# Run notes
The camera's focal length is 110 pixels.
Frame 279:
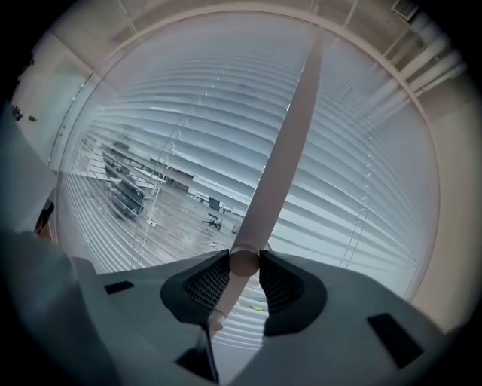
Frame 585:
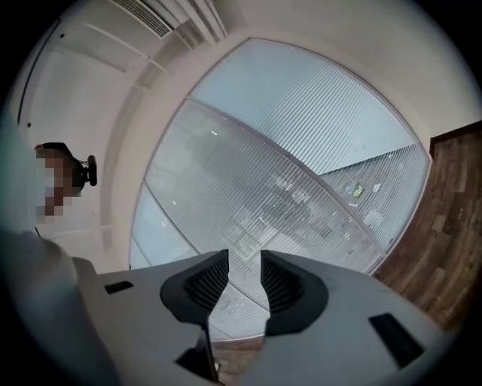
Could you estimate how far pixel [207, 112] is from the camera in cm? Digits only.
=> 76.3
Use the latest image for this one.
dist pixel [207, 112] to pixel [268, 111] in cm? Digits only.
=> 47.0
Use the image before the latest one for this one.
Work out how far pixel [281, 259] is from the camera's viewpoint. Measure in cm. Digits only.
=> 7.7
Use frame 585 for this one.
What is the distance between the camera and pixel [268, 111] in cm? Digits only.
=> 62.2
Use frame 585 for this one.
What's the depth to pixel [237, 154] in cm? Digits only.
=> 70.8
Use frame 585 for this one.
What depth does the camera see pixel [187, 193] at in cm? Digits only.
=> 85.3
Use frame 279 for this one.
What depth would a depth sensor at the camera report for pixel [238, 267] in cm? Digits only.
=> 9.2
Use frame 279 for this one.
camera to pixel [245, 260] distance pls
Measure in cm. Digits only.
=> 9.1
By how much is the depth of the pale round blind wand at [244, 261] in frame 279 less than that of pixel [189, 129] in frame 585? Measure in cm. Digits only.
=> 73.5
